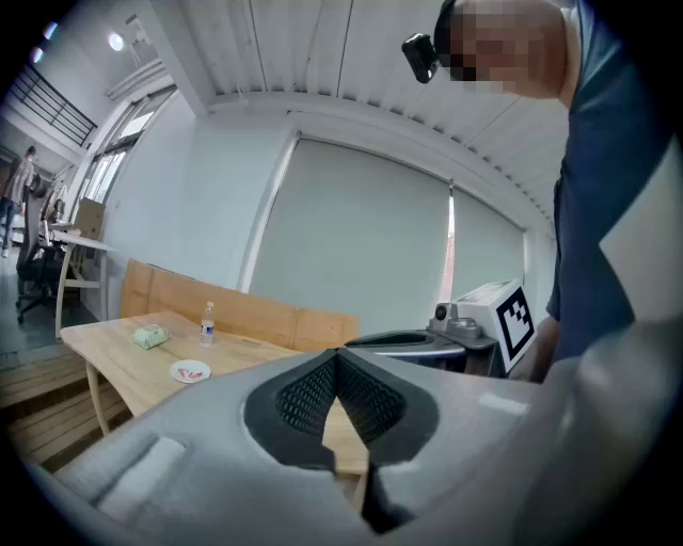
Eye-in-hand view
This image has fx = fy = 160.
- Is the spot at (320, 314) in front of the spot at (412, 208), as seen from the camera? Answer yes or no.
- Yes.
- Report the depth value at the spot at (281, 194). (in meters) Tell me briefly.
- I'd say 1.32 m.
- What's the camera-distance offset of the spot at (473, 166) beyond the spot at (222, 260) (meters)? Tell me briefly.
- Looks like 0.34 m.
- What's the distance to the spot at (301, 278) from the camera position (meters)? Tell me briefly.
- Depth: 1.27 m.
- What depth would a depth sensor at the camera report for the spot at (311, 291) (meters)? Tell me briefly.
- 1.27 m.
